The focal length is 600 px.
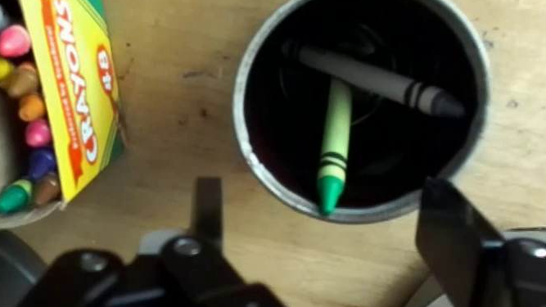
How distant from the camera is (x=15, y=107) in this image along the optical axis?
0.625 ft

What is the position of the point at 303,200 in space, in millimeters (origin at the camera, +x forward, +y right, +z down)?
(188, 9, 15)

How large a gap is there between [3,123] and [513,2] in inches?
8.05

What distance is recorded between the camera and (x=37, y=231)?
0.921 ft

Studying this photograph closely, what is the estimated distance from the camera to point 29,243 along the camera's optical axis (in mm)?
282

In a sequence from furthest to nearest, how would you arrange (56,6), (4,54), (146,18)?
(146,18), (56,6), (4,54)

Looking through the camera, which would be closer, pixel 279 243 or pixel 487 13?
pixel 487 13

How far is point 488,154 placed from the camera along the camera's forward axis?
0.273 m

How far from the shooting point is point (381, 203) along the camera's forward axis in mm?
190

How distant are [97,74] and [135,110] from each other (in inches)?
1.45

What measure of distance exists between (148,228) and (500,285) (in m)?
0.193

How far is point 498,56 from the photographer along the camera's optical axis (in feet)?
0.860

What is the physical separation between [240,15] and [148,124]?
0.063 m

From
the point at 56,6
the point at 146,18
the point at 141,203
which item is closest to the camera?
the point at 56,6

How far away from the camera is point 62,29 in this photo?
0.202 m

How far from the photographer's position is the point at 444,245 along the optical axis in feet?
0.506

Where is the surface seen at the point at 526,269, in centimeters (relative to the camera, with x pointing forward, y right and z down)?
(12.0, 4.8, 2.2)

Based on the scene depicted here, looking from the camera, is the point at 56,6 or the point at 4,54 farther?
the point at 56,6

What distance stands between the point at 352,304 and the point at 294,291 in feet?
0.091

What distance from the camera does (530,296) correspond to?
105mm

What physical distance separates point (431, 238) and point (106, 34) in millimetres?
162

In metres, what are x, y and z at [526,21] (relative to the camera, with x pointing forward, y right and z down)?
(0.259, 0.103, -0.054)

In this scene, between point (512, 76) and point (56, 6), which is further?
point (512, 76)
